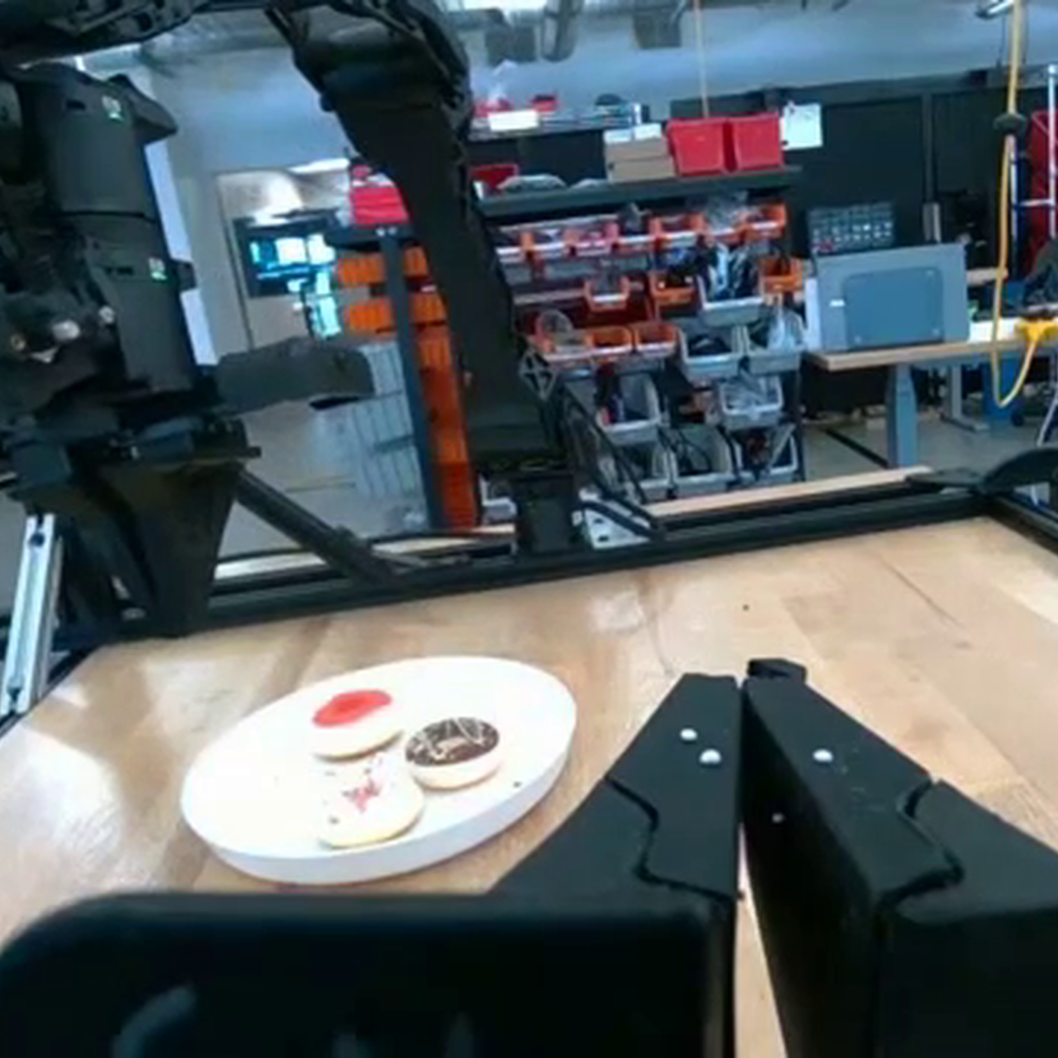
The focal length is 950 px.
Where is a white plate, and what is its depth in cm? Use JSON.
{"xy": [248, 792], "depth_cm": 45.9}
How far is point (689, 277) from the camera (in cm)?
206.2
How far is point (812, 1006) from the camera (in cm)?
7.6
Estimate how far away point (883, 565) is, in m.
0.69
